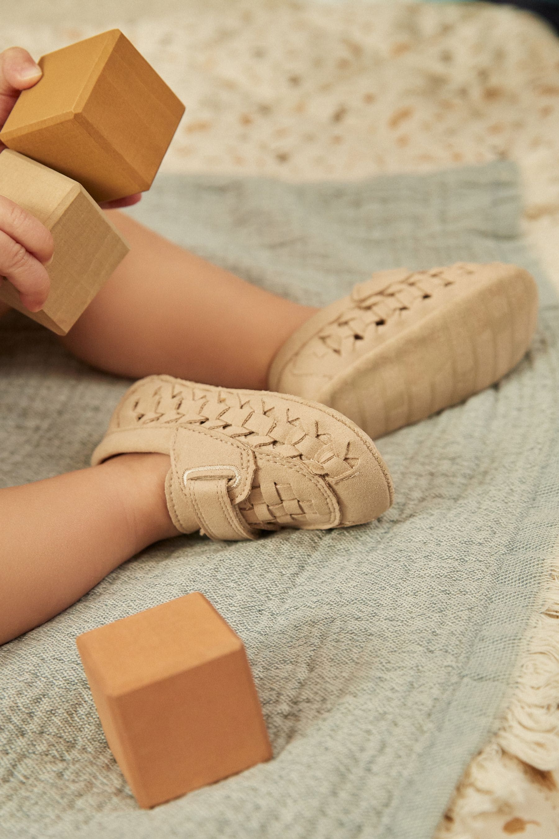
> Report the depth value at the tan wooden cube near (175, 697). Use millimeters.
308mm or so.
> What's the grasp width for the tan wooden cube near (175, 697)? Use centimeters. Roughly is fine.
5cm or so.
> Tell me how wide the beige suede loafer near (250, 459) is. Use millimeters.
Somewhere near 55mm.
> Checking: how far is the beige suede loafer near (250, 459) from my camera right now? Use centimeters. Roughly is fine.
39cm from the camera.
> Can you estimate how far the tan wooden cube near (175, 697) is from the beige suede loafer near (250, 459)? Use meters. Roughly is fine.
That's roughly 0.10m.
